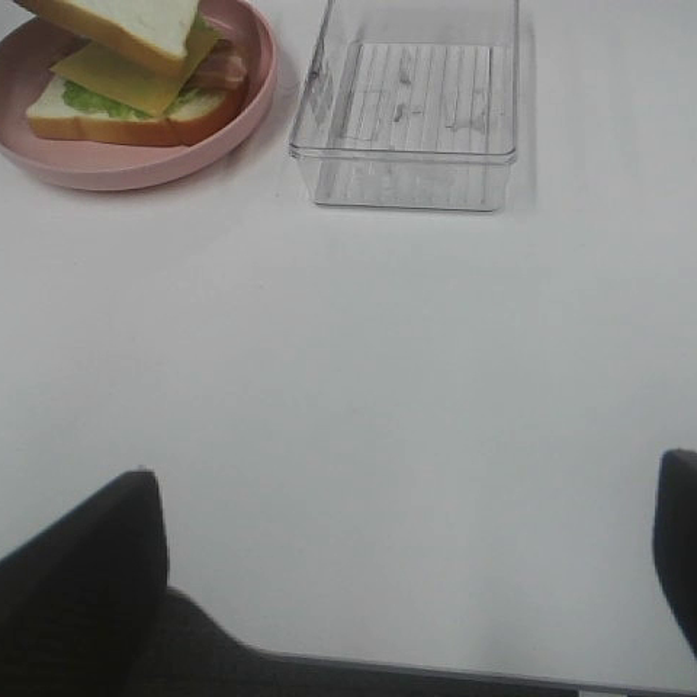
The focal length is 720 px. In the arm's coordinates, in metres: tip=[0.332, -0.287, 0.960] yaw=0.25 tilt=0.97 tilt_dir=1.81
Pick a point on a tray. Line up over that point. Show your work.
Tray: pixel (408, 102)
Spot straight below the gripper: below the picture
Gap right in the picture: about 0.018 m
Gap up in the picture: about 0.373 m
Picture right, in the arm's axes = (cos(yaw), sin(yaw)) = (cos(0.25), sin(0.25)) = (0.969, 0.247)
Picture up, in the arm's axes = (-sin(yaw), cos(yaw)) = (-0.247, 0.969)
Move = gap right * picture right + gap up * picture up = 0.018 * (0.969, 0.247) + 0.373 * (-0.247, 0.969) = (-0.075, 0.366) m
New position = tip + move = (0.332, -0.287) + (-0.075, 0.366) = (0.257, 0.079) m
Distance to move = sqrt((-0.075)^2 + 0.366^2) = 0.374 m
Lined up to begin with (within 0.02 m)? 0.374 >= 0.02, so no
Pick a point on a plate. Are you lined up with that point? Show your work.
Plate: pixel (125, 163)
Spot straight below the gripper: below the picture
Gap right in the picture: about -0.167 m
Gap up in the picture: about 0.314 m
Picture right, in the arm's axes = (cos(yaw), sin(yaw)) = (cos(0.25), sin(0.25)) = (0.969, 0.247)
Picture up, in the arm's axes = (-sin(yaw), cos(yaw)) = (-0.247, 0.969)
Move = gap right * picture right + gap up * picture up = -0.167 * (0.969, 0.247) + 0.314 * (-0.247, 0.969) = (-0.239, 0.263) m
New position = tip + move = (0.332, -0.287) + (-0.239, 0.263) = (0.093, -0.024) m
Distance to move = sqrt((-0.239)^2 + 0.263^2) = 0.355 m
Lined up (within 0.02 m)? 0.355 >= 0.02, so no
